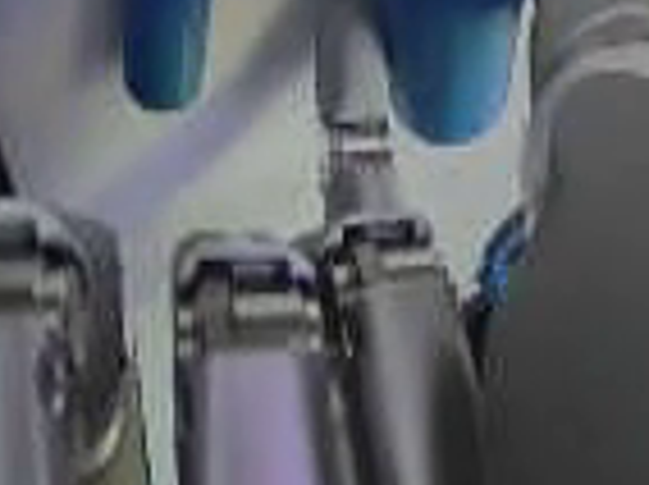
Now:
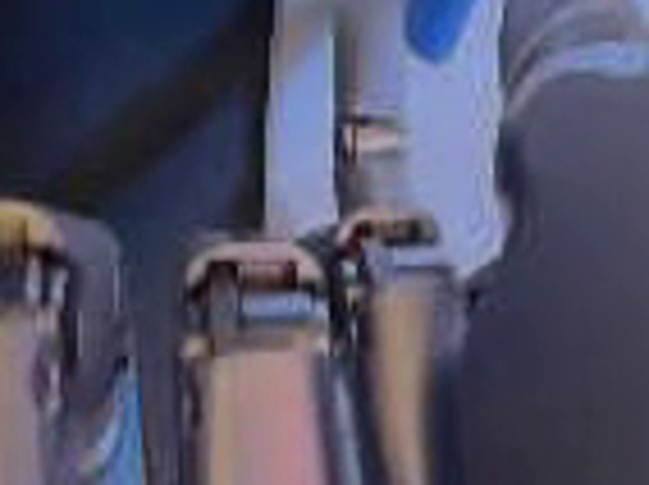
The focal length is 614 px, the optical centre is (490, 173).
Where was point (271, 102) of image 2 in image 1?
[6, 153]
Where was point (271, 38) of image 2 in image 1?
out of view
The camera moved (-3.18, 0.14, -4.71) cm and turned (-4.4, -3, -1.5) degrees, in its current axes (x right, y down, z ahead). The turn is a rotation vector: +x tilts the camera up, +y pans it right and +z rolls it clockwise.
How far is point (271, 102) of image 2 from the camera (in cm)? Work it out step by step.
Match in image 1: (6, 153)
Lens distortion: too large to triangulate
Estimated depth ~ 14.5 cm
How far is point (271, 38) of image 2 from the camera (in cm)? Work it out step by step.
Match in image 1: out of view, so can't triangulate
Estimated depth ~ 13.2 cm
